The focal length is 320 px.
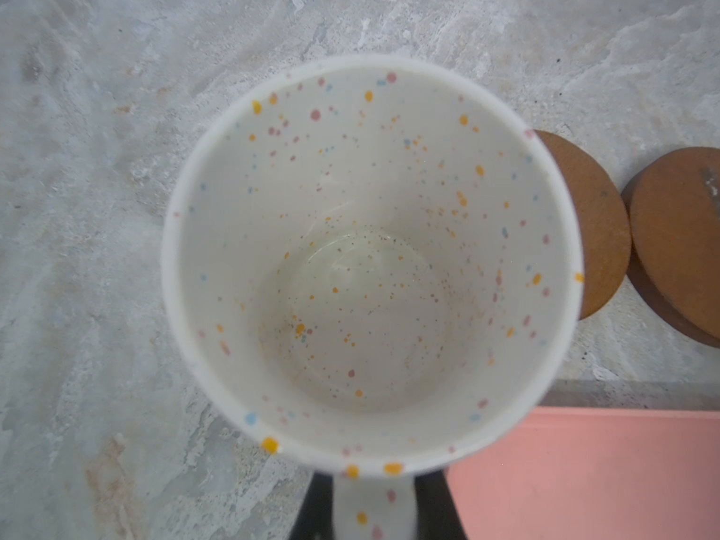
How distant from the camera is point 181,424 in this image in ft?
0.500

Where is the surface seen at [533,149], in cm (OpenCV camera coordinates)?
(3.8, -2.5, 6.8)

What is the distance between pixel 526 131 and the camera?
0.069 meters

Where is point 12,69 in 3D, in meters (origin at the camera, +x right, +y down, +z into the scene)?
(-0.220, -0.120, 0.208)

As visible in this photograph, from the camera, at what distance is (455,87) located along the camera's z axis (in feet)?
0.242

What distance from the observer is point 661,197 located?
171 millimetres

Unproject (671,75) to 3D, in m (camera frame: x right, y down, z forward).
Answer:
(0.208, -0.121, 0.206)

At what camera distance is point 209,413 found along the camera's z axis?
154 mm

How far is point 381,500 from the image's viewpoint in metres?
0.066

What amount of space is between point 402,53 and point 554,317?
8.16 inches

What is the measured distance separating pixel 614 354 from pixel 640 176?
0.313ft

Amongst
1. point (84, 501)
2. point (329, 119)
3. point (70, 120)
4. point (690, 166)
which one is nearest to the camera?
point (329, 119)

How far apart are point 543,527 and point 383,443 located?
0.434 feet

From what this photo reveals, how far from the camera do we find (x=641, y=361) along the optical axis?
0.519ft

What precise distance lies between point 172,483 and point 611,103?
31.7cm

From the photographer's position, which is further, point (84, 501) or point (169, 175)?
point (169, 175)

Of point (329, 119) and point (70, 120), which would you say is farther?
point (70, 120)

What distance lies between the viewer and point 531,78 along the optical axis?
20.5 centimetres

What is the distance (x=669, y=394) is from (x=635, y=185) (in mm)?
104

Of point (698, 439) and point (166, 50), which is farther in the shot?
point (166, 50)

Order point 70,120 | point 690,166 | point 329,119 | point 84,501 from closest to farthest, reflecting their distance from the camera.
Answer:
point 329,119, point 84,501, point 690,166, point 70,120

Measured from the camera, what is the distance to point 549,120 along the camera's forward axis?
0.644 ft

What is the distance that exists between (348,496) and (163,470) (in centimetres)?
12.4
